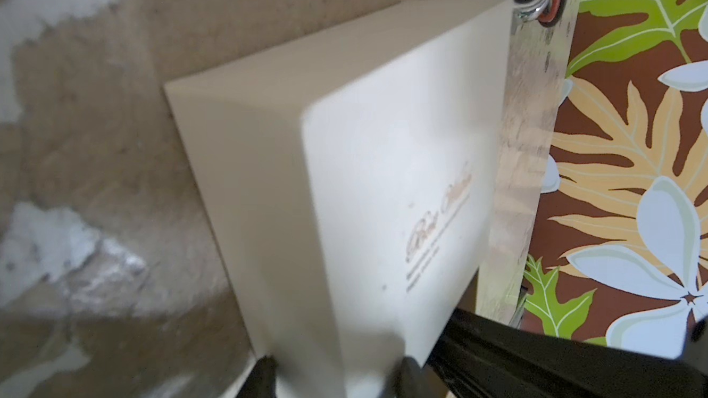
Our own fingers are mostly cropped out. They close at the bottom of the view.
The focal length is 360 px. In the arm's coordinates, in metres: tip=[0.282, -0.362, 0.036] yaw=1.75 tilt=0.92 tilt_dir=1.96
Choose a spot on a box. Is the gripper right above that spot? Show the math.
Box: at (341, 131)
Spot straight below the gripper: (339, 380)
Error right in the image ≈ -0.018 m
Error up in the image ≈ 0.066 m
Image right, in the arm's axes = (cos(yaw), sin(yaw)) = (cos(1.75), sin(1.75)) = (-0.178, 0.984)
Image up, in the arm's axes = (-sin(yaw), cos(yaw)) = (-0.984, -0.178)
Move = error right * image right + error up * image up = -0.018 * (-0.178, 0.984) + 0.066 * (-0.984, -0.178) = (-0.062, -0.029) m
New position = tip + move = (0.282, -0.362) + (-0.062, -0.029) = (0.220, -0.391) m
Distance to move = sqrt((-0.062)^2 + (-0.029)^2) = 0.068 m
Lined up (within 0.02 m)? 0.068 >= 0.02, so no
